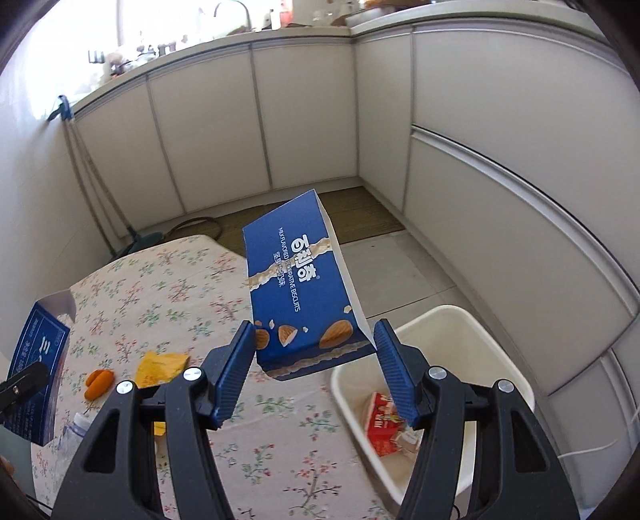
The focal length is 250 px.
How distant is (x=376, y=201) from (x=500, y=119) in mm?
752

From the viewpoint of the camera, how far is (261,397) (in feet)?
0.832

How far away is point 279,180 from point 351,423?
0.976m

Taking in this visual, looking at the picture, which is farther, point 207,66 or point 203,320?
point 207,66

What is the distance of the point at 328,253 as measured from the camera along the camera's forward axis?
0.120m

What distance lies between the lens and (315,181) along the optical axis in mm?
1067

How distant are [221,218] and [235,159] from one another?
0.947 ft

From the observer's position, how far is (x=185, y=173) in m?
0.858

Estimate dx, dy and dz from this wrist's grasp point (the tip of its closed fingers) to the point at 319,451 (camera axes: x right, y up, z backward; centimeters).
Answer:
(0.3, -15.8, -7.5)

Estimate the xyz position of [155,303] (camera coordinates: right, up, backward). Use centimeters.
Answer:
(-28.2, -6.8, -36.7)

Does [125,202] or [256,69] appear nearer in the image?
[256,69]

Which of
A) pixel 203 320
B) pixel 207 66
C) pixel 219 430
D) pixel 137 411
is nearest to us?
pixel 137 411

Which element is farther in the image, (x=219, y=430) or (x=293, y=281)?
(x=219, y=430)

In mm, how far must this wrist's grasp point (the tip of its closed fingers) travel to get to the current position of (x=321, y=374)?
181

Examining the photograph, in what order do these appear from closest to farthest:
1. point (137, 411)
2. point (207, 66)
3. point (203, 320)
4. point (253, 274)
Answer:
point (137, 411)
point (253, 274)
point (203, 320)
point (207, 66)

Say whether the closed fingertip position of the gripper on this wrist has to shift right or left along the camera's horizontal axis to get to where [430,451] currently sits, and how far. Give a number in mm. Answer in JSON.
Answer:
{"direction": "right", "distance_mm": 27}

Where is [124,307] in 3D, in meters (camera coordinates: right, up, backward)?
(-0.359, -0.081, -0.356)

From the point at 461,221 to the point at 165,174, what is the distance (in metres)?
1.055

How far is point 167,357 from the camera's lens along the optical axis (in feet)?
0.931

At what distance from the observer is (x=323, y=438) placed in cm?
21.4

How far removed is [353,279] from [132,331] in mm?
600

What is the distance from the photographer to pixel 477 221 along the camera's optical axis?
483mm

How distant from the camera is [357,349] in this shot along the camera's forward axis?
0.360 feet

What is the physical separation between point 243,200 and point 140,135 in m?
0.555

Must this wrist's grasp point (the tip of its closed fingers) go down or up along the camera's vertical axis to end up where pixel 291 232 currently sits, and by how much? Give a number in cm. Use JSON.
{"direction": "up", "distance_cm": 5.5}

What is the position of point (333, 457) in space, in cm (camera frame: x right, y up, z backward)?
(1.9, -19.9, -19.8)

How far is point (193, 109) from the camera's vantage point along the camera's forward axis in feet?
2.305
